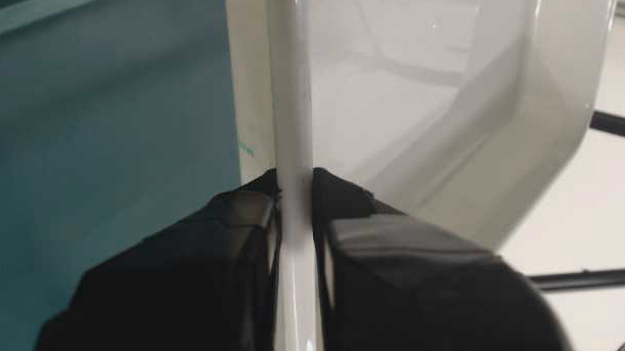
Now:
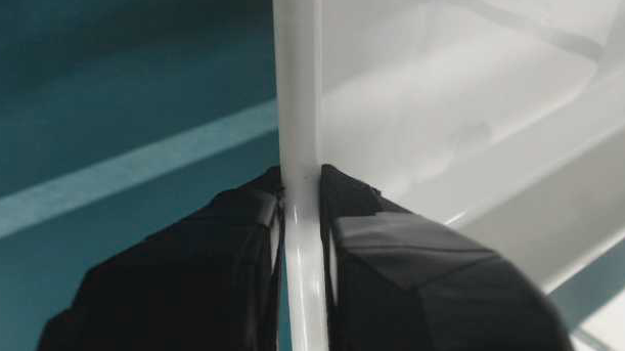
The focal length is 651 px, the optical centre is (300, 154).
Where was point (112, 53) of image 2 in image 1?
out of view
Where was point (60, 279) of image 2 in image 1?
out of view
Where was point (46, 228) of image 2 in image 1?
out of view
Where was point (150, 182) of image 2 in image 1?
out of view
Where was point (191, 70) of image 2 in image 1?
out of view
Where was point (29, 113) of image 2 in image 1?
out of view
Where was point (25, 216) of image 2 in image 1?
out of view
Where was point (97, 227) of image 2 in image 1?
out of view
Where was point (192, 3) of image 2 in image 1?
out of view
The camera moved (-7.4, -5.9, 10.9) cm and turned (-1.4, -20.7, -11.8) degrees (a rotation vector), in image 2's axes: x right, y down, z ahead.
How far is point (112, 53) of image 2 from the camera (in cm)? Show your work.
In image 1: out of view, so can't triangulate
Depth ≈ 18.0 cm
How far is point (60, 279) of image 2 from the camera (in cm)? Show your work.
In image 1: out of view, so can't triangulate
Depth ≈ 22.6 cm
